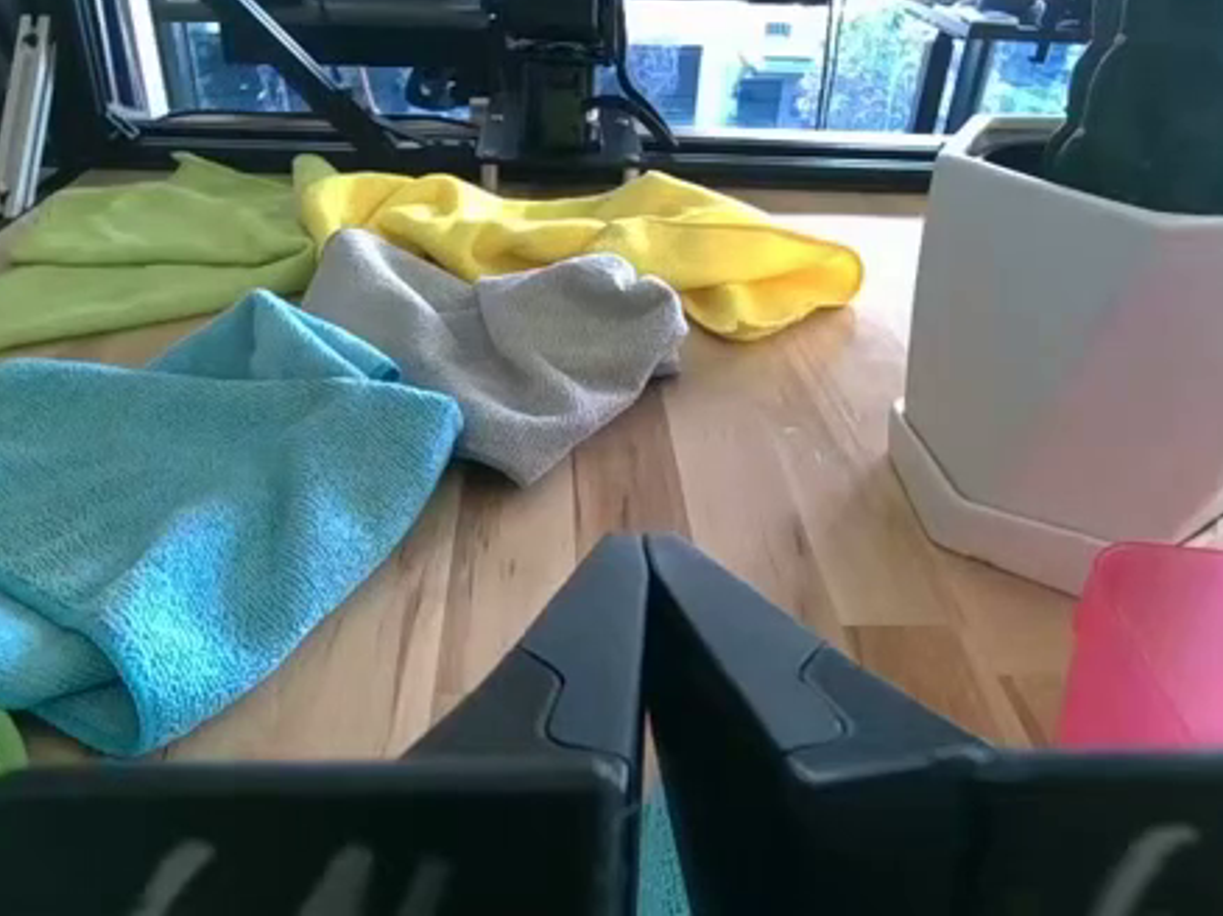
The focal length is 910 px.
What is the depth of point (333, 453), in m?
0.328
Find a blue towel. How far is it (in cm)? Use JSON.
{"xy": [152, 512], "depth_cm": 32.2}
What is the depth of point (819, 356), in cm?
47.8
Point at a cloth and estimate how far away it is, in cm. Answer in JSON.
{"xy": [755, 272], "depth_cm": 50.8}
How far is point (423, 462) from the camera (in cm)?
33.5
